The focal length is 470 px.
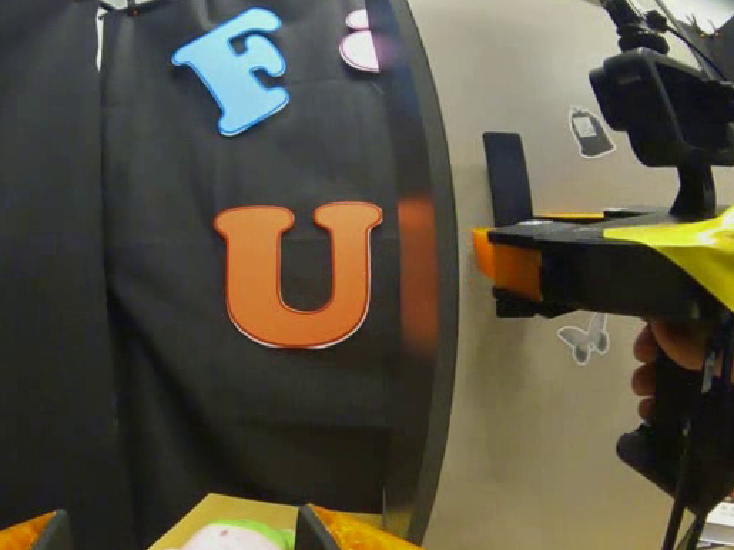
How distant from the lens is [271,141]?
2.724 feet

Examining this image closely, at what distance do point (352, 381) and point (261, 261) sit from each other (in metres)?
0.293

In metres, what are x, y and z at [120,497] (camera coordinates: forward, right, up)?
(0.723, -0.475, -0.532)

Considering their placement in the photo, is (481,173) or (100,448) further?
(100,448)

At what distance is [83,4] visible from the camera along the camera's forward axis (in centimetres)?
71.0

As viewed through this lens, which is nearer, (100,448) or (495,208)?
(495,208)

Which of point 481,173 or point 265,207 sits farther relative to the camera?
point 265,207

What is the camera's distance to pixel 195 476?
30.90 inches

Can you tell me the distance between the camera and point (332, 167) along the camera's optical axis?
32.60 inches

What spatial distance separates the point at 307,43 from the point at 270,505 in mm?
1052

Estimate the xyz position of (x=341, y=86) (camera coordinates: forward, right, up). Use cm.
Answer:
(84.3, -2.1, 42.7)

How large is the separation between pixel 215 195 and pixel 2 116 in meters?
0.446

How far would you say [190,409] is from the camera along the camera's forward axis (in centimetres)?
78.0

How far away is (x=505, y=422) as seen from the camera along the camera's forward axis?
31.9 centimetres

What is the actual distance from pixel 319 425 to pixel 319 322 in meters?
0.208

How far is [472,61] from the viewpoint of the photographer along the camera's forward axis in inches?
12.72

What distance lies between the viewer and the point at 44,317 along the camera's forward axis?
0.624 m

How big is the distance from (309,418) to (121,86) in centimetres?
87.8

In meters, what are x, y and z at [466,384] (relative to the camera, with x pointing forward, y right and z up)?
(0.319, 0.077, -0.086)

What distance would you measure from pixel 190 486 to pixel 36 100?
3.083 feet

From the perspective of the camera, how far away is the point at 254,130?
2.731 ft
